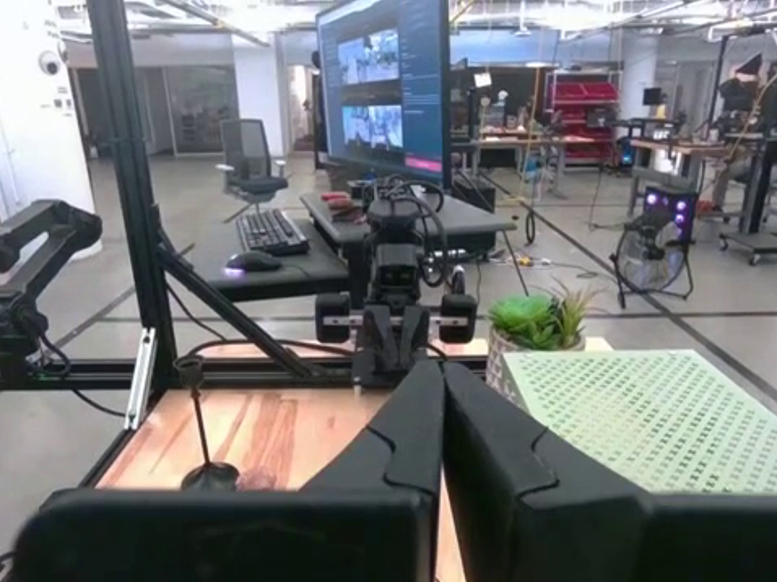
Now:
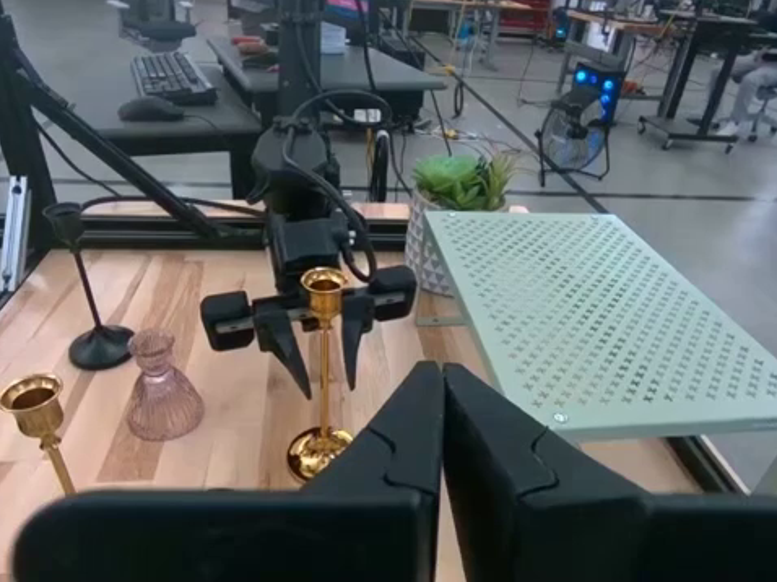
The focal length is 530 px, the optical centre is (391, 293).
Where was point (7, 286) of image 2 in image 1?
[131, 425]
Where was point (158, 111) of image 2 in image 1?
[260, 263]
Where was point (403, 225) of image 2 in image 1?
[483, 361]
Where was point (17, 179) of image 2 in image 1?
[147, 331]
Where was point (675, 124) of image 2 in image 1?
[760, 238]
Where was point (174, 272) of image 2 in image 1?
[272, 410]
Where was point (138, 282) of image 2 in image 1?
[240, 420]
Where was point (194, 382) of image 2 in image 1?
hidden
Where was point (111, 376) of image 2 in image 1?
hidden
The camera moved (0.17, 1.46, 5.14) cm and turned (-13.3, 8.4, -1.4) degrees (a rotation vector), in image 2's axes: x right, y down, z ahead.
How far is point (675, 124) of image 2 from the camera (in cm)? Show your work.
In image 1: (760, 238)
Lens distortion: small
With the camera's turn undone = (760, 238) rotated by (13.3, -8.4, 1.4) degrees = (671, 127)
Shift in x = 671 - 675 = -4 px, too small to triangulate
Depth ≈ 435.5 cm
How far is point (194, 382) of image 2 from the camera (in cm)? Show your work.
In image 1: hidden, so can't triangulate
Depth ≈ 54.4 cm
